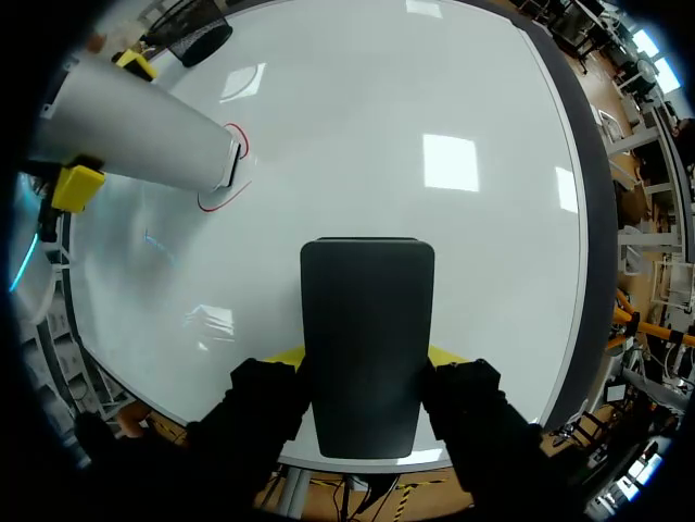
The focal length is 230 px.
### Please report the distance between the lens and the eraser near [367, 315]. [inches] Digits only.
3.2

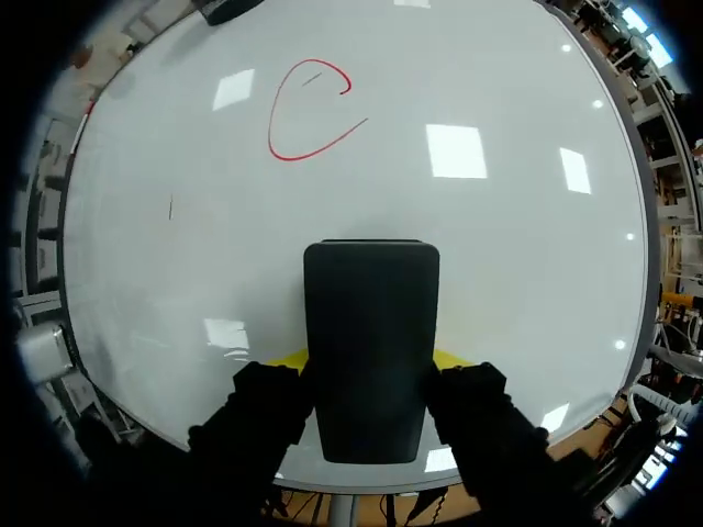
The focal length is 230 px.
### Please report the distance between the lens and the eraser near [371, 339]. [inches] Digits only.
3.1

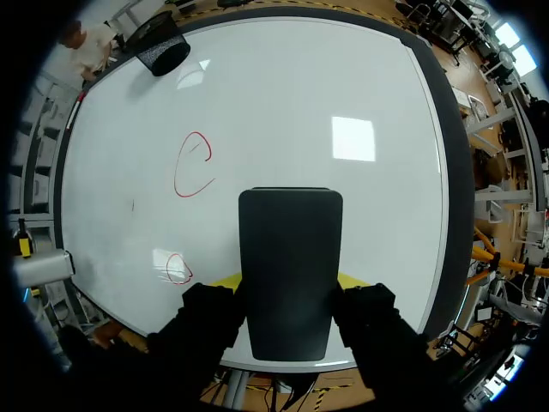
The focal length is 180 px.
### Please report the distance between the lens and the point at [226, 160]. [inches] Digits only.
7.4

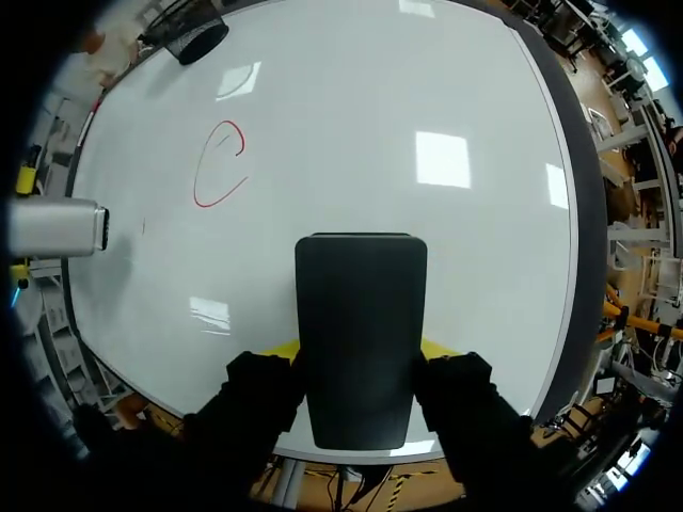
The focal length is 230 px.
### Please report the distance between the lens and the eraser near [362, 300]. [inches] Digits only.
3.1

